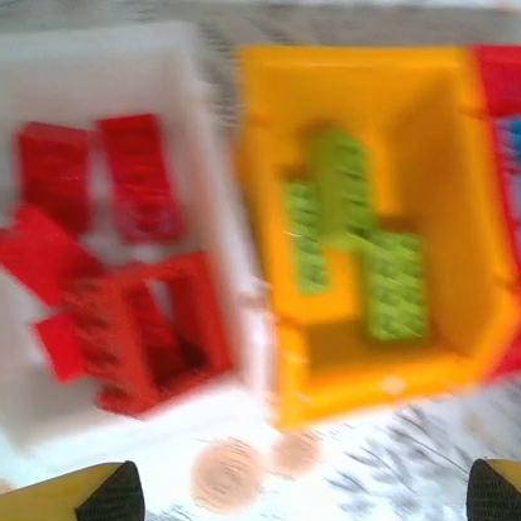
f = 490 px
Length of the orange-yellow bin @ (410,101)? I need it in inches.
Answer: 7.0 inches.
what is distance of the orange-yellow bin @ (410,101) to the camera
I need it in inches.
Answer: 10.8 inches.
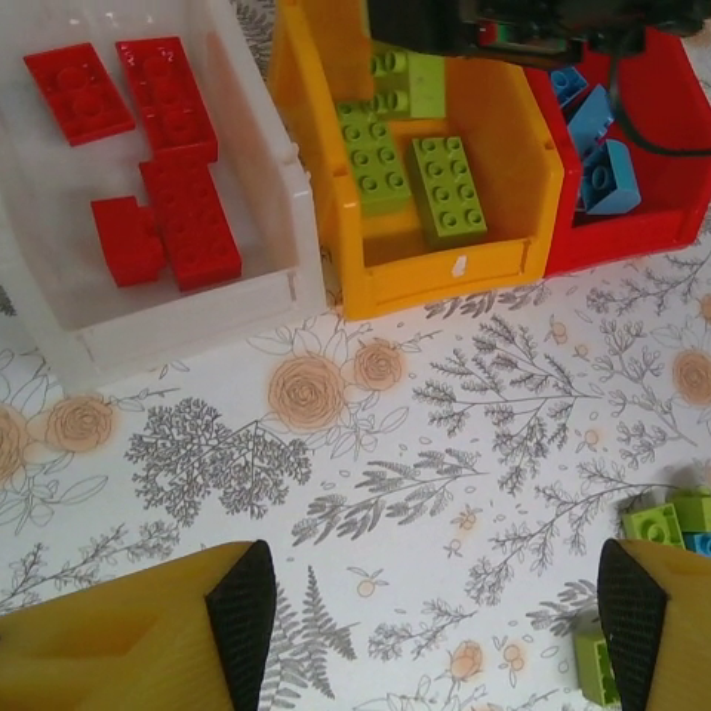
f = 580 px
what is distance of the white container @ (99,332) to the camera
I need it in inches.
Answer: 9.3 inches.
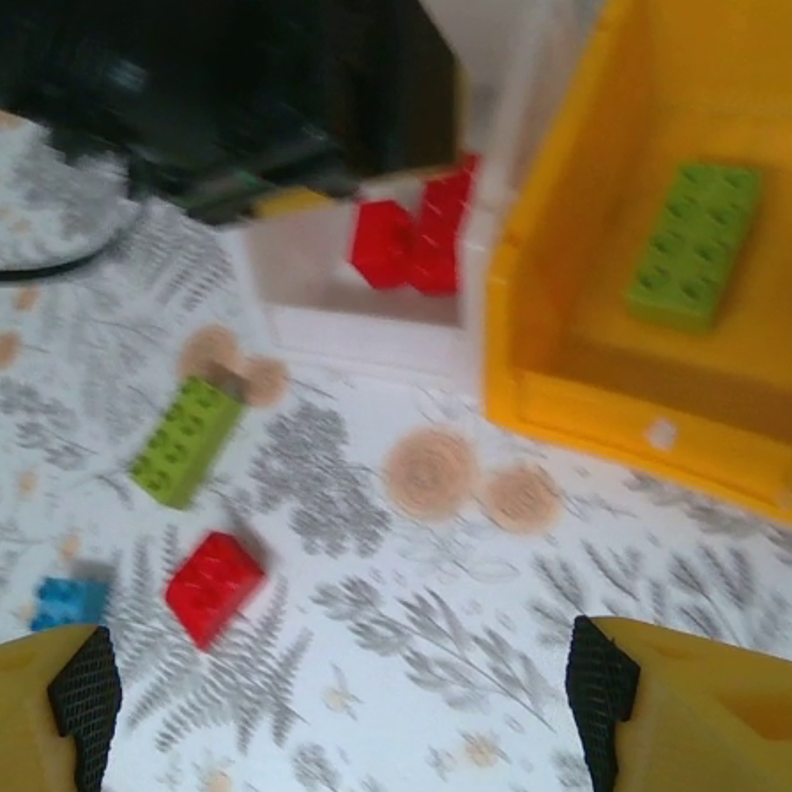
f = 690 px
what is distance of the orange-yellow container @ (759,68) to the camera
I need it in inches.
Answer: 10.4 inches.
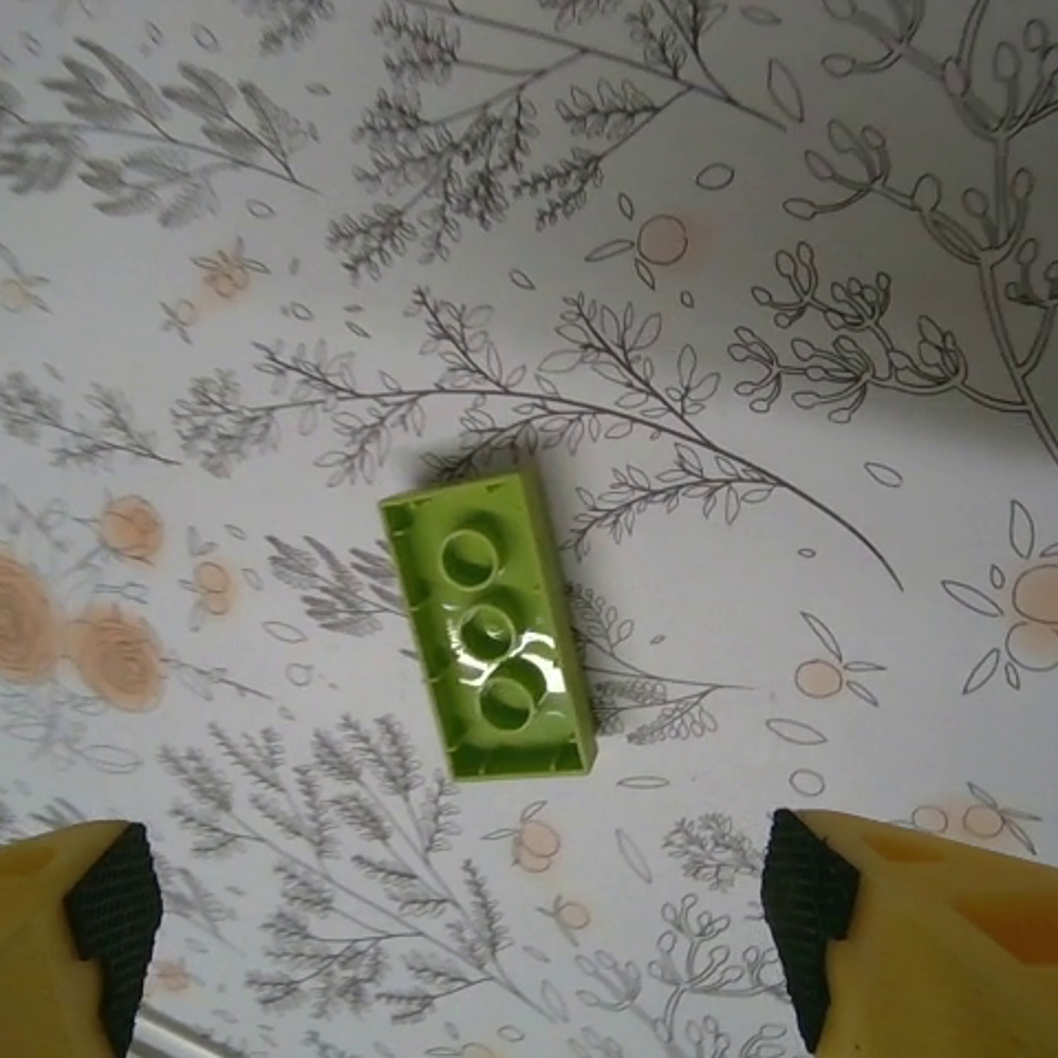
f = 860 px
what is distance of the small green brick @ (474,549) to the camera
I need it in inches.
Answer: 7.0 inches.
